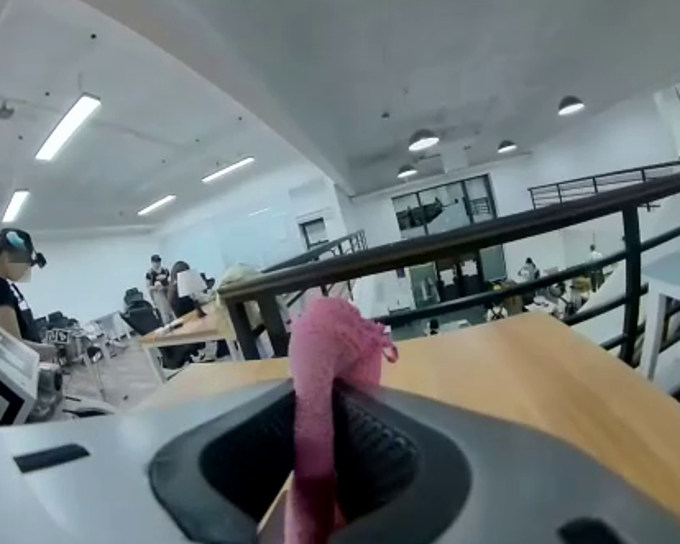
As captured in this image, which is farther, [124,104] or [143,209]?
[143,209]

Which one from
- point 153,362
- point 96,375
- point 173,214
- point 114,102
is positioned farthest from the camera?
point 173,214

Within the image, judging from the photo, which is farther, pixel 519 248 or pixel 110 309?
pixel 519 248

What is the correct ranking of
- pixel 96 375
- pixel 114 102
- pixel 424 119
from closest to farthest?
pixel 114 102 < pixel 96 375 < pixel 424 119

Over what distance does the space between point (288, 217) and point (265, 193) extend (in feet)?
2.656

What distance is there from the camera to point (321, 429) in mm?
87

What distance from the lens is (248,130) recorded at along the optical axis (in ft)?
13.462

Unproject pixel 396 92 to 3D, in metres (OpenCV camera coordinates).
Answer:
(1.011, -2.984, 3.558)

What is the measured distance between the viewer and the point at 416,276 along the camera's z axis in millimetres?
7046

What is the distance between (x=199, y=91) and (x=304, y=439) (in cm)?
413.7

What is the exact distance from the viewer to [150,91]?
7.231 feet

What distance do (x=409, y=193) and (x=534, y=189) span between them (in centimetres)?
339.6

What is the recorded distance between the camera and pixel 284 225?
5.233m

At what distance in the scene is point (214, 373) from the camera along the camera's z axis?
2.344 ft

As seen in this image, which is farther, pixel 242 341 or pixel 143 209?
pixel 143 209

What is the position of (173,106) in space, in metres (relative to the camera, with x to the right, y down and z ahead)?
(-2.397, -2.428, 2.686)

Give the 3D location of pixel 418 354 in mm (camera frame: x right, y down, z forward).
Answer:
(194, 203, 591)

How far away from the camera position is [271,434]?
0.249ft

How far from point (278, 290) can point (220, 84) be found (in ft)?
4.403

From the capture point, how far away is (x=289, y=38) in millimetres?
2045

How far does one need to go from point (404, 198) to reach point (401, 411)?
21.494ft

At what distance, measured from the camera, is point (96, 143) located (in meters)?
2.510

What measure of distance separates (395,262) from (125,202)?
6.805 m
